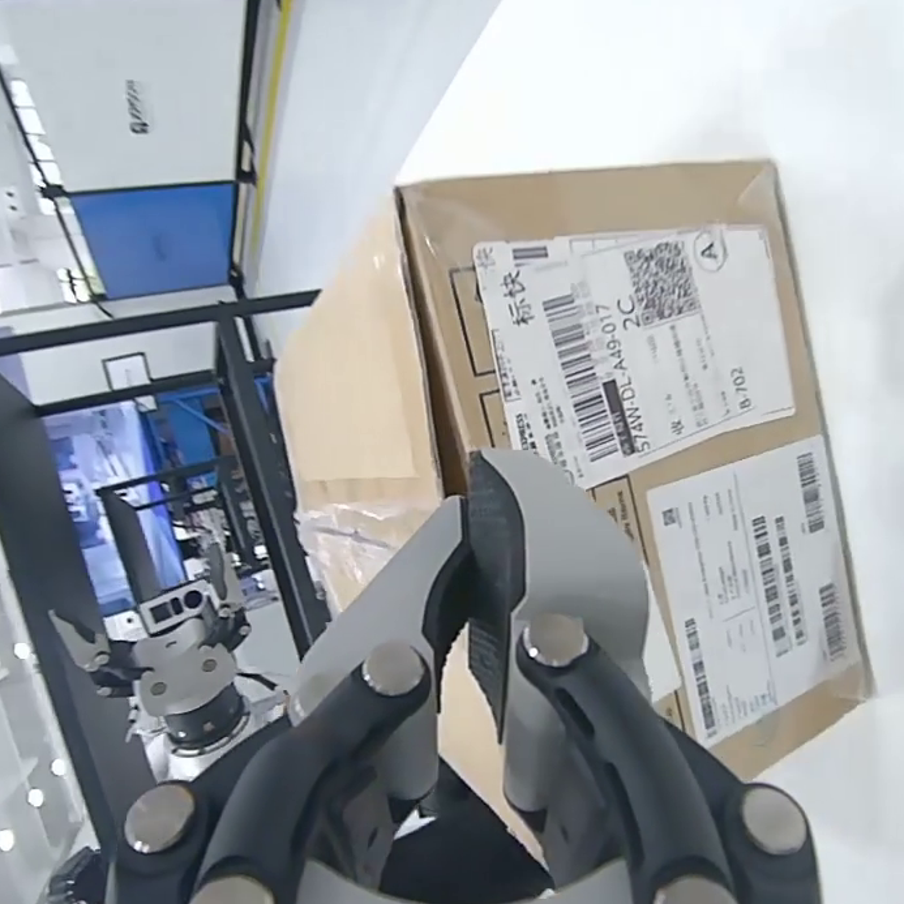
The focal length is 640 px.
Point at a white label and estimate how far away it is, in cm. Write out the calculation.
Pixel: (748, 535)
Edge pixels: (734, 463), (781, 706)
Size in the image = √((781 − 734)² + (706 − 463)²) = 248 px
Actual size ≈ 9.8 cm
Depth = focal length × actual size ÷ size in the image = 640 × 9.8 ÷ 248 = 25.3 cm
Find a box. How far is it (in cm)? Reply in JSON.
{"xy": [613, 324], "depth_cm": 21.5}
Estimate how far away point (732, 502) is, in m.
0.236
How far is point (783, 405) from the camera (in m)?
0.247
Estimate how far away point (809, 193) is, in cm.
24.3
